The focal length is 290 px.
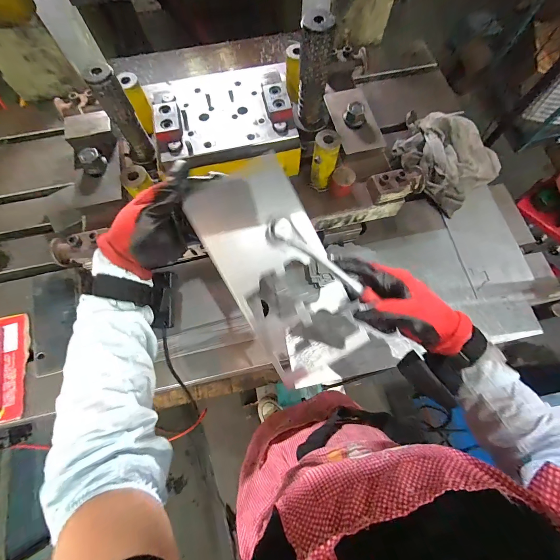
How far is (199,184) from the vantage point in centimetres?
32.9

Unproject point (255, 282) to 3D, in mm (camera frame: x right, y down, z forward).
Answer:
(-29, 3, 343)

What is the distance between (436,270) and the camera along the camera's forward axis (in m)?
0.620

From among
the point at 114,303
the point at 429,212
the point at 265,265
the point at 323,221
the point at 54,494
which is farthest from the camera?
the point at 429,212

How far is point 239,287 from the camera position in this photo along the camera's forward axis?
0.340 metres

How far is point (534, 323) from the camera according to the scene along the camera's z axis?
593 millimetres

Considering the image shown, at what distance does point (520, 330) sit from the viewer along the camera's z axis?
1.941 ft

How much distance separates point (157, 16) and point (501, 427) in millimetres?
2335

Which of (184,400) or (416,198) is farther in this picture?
(184,400)

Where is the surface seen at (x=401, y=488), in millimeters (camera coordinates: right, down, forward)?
(90, 153, 213)

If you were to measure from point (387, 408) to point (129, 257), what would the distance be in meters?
1.271

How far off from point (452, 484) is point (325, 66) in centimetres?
50.7

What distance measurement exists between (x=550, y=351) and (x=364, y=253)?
5.345 feet

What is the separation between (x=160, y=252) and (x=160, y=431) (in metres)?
1.261

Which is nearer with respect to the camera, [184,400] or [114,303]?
[114,303]

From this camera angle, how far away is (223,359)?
0.569 metres

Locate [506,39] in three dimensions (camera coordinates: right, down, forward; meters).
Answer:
(1.537, -1.632, 1.968)

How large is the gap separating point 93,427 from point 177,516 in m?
1.485

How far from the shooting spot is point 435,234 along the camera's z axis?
2.131ft

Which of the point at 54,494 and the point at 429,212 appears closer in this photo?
the point at 54,494

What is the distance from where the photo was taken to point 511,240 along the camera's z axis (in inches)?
25.41

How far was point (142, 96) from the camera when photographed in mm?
521

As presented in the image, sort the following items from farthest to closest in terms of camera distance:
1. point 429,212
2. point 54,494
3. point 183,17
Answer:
point 183,17
point 429,212
point 54,494
